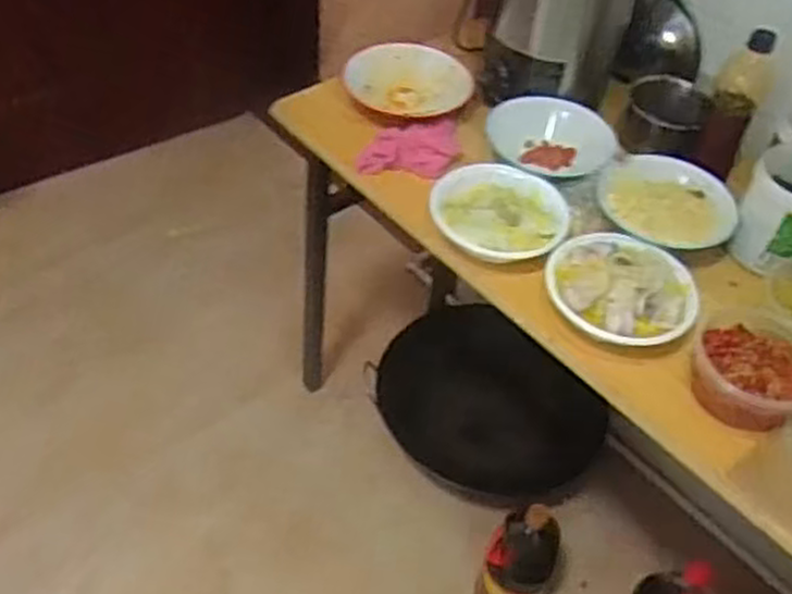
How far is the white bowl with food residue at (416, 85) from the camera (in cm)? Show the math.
Edge pixels: (341, 77), (475, 85)
Actual size ≈ 19.8 cm
Size in pixels = √((475 − 341)² + (85 − 77)²) = 134 px
Focal length ≈ 850 px
Depth = focal length × actual size / size in pixels = 850 × 19.8 / 134 = 125.6 cm
